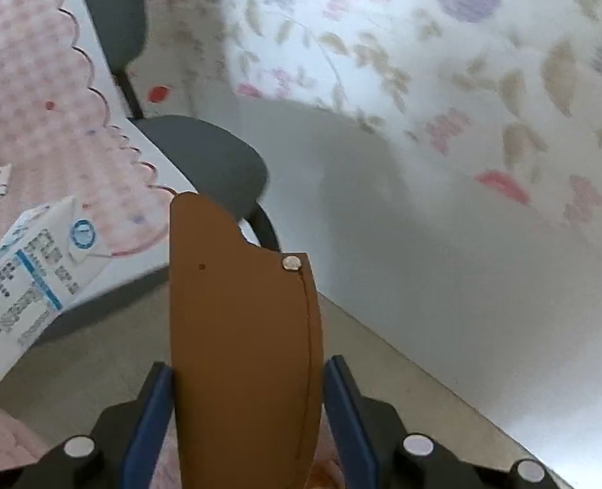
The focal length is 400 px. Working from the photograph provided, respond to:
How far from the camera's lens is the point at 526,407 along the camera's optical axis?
21.10 inches

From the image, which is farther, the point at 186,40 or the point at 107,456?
the point at 186,40

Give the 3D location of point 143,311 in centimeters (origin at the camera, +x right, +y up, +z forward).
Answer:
(-35.6, -15.1, 84.4)

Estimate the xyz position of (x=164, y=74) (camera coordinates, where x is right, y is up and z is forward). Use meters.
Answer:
(-0.305, 0.406, 0.829)

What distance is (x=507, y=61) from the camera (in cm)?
35.5

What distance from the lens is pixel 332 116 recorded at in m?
0.599

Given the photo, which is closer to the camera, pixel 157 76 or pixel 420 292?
pixel 420 292

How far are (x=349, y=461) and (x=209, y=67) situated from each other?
836mm

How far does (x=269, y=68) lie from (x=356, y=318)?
515 millimetres

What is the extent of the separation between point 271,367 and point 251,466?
31 millimetres

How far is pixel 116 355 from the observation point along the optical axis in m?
0.747

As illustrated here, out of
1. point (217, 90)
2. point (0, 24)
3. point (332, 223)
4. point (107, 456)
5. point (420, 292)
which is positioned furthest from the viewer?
point (217, 90)

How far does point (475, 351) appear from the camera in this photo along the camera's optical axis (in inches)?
23.02

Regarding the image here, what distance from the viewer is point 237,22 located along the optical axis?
637mm

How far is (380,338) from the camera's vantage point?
0.776m

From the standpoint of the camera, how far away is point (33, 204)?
35.8cm

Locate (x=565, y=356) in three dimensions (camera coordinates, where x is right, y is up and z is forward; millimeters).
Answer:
(375, -143, 446)

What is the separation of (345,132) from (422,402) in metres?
0.487

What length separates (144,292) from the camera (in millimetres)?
289

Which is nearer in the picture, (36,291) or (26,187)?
(36,291)

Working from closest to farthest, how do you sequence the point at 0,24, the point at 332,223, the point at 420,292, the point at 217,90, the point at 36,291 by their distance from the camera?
the point at 36,291 → the point at 0,24 → the point at 420,292 → the point at 332,223 → the point at 217,90

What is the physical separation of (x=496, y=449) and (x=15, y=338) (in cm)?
72.8

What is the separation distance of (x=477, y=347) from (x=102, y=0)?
78.7 centimetres
